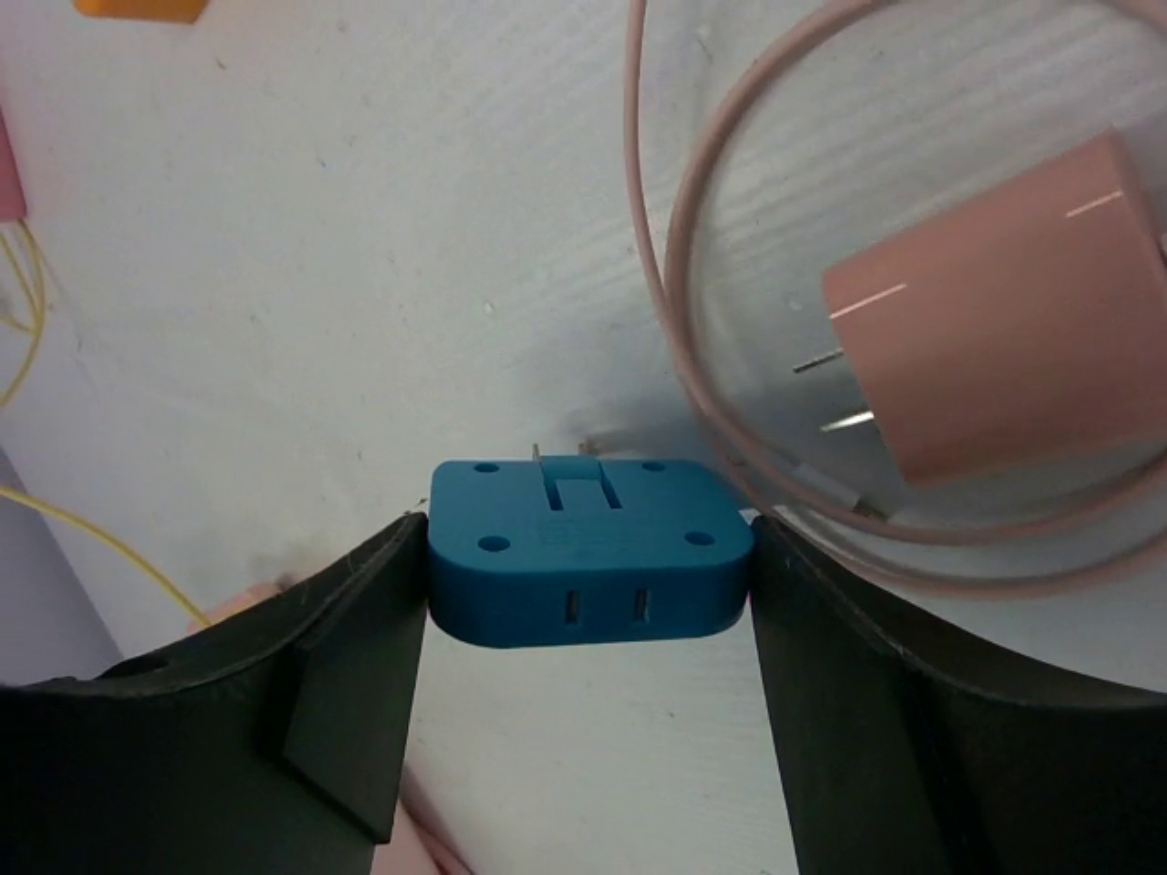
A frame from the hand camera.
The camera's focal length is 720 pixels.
1. From the camera's view, which side of the pink plug at (1003, 310) should I push, right or left, to slide it toward the blue adapter at (588, 566)?
right
2. To decrease the gap between the blue adapter at (588, 566) and the pink plug at (1003, 310) by moving only the blue adapter at (588, 566), do I sweep it right or left in the image?
right
3. If a horizontal line sweeps up the photo from its bottom edge, which would it touch first, the pink plug at (1003, 310) or the blue adapter at (588, 566)?
the blue adapter
